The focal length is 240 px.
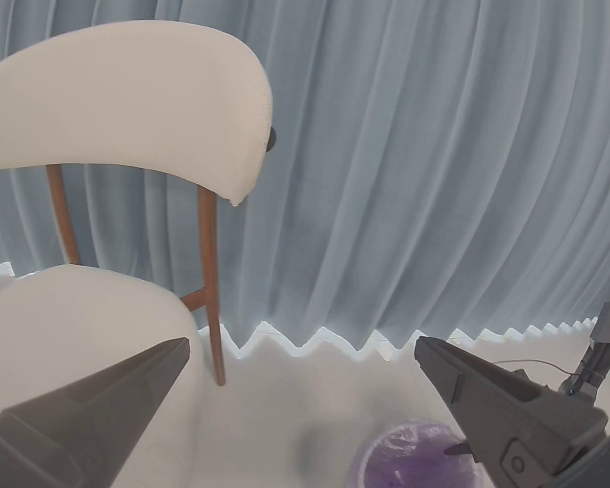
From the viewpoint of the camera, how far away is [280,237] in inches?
24.38

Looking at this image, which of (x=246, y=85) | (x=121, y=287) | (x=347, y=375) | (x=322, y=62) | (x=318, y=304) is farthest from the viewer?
(x=347, y=375)

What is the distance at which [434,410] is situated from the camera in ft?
2.23

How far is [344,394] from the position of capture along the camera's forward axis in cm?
70.6

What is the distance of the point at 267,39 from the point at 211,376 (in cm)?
84.9

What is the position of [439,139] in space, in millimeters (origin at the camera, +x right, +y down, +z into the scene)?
(292, -220, 457)

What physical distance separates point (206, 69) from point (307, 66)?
335 mm

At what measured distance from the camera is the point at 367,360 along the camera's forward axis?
83.1 cm

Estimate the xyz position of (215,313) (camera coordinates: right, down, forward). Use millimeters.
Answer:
(-162, 129, 428)

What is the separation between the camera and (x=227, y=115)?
0.612 ft

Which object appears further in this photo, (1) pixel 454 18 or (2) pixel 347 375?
(2) pixel 347 375

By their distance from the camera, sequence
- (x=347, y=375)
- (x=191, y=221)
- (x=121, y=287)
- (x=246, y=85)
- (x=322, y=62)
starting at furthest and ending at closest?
1. (x=347, y=375)
2. (x=191, y=221)
3. (x=322, y=62)
4. (x=121, y=287)
5. (x=246, y=85)

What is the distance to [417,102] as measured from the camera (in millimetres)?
456

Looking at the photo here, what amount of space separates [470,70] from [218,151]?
52.9 cm

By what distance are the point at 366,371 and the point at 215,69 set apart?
910 millimetres

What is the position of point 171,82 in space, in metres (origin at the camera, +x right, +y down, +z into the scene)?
(-0.141, -0.168, 0.202)

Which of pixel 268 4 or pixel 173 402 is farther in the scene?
pixel 268 4

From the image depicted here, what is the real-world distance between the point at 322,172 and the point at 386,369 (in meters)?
0.72

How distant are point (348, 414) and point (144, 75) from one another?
2.894 feet

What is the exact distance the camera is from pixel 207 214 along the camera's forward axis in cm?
31.6

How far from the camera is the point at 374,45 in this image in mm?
360

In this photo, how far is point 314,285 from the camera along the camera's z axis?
60.8 centimetres

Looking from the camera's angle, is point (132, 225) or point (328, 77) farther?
point (132, 225)
